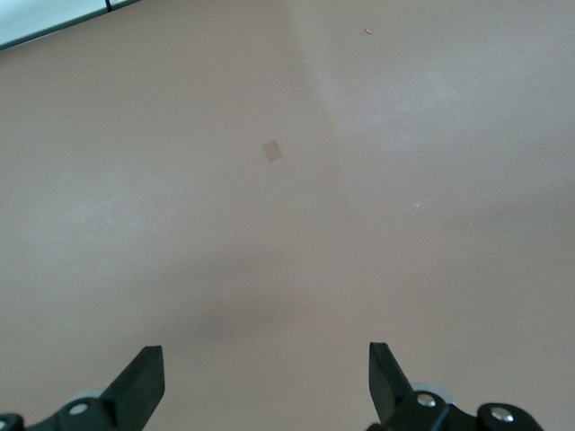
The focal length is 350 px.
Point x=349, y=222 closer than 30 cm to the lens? No.
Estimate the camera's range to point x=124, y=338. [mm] 601 mm or so.
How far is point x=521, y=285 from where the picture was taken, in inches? 21.9 in, roughly.
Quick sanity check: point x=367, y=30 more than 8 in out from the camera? Yes.
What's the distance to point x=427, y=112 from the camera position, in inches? It's 21.0 in away.
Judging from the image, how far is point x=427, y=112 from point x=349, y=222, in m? 0.207 m
